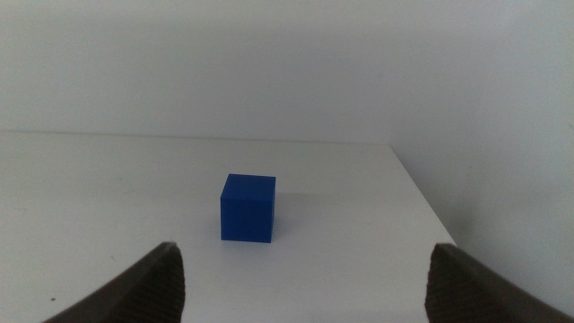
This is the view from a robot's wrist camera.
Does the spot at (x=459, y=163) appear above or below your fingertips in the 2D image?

above

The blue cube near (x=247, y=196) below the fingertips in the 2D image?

no

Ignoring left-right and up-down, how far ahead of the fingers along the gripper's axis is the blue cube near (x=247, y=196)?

~26.1 cm

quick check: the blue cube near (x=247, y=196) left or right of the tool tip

left

